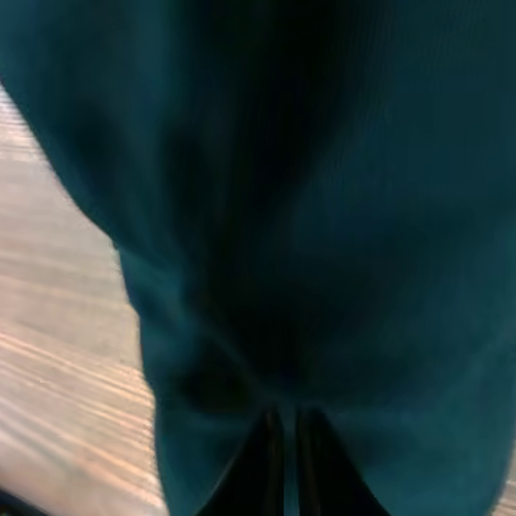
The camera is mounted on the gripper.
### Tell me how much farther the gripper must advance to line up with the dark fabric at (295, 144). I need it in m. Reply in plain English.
The forward distance from the fingertips along the tool axis to the dark fabric at (295, 144) is 0.078 m.

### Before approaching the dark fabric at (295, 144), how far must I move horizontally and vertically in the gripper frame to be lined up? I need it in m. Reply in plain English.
The in-plane displacement from the gripper axis to the dark fabric at (295, 144) amounts to 0.001 m to the left and 0.042 m up.

